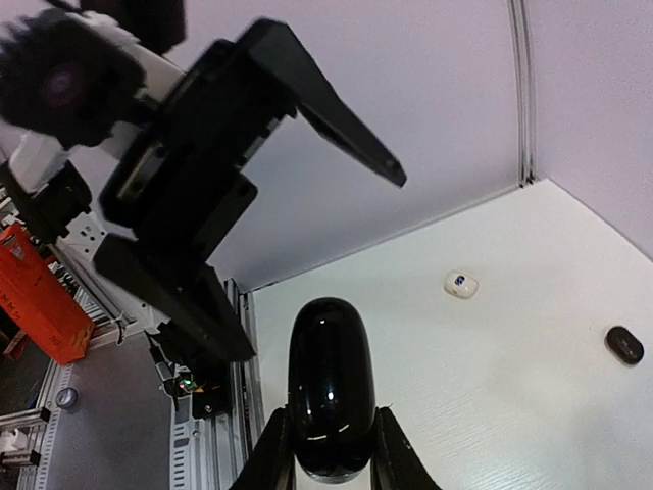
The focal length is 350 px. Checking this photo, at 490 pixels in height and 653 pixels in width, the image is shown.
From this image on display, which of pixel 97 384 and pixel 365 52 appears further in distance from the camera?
pixel 97 384

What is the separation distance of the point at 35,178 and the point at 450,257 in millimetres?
632

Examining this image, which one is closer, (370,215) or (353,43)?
(353,43)

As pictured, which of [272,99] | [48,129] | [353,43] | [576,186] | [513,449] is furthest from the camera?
[576,186]

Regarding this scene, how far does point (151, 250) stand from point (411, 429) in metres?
0.385

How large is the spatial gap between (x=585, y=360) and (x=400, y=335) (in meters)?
0.281

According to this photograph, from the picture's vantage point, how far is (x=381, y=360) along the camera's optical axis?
0.487m

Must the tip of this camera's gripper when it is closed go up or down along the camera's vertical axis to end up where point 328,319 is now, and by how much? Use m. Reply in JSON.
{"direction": "up", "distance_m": 0.032}

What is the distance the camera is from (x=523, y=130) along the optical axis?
66.7 cm

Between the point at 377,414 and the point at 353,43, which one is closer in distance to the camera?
the point at 377,414

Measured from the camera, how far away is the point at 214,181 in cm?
16.2

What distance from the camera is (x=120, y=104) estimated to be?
10.1 centimetres

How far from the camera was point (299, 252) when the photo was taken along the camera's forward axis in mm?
732

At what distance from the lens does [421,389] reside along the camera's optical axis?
1.411ft

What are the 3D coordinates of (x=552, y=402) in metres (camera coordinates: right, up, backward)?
(0.285, -0.201, -0.347)

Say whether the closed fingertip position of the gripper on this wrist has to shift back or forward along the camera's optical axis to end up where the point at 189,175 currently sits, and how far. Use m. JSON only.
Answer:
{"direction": "forward", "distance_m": 0.058}

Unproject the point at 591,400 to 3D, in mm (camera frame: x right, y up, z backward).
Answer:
(336, -199, -324)

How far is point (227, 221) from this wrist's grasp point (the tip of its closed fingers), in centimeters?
11.8

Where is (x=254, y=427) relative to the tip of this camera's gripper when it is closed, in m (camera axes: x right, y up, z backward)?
(-0.109, -0.214, -0.361)

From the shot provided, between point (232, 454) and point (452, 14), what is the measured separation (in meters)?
0.811

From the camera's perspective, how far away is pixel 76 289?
94.2cm

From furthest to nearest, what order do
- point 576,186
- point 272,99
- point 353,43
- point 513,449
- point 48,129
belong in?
1. point 576,186
2. point 353,43
3. point 513,449
4. point 272,99
5. point 48,129

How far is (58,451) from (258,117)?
0.769 m

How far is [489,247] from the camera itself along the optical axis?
23.00 inches

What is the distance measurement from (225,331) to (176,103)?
9.9 cm

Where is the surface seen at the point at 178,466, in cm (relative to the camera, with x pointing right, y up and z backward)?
(-22.9, -33.7, -42.3)

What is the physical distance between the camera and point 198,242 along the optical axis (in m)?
0.173
